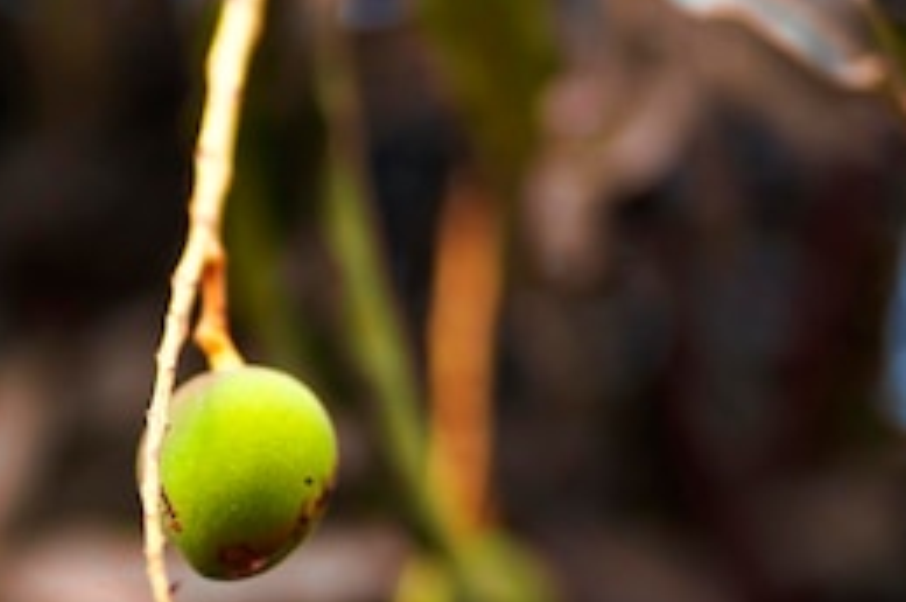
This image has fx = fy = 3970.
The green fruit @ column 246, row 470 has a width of 28 mm.
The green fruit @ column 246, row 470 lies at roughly 638 mm from the camera.
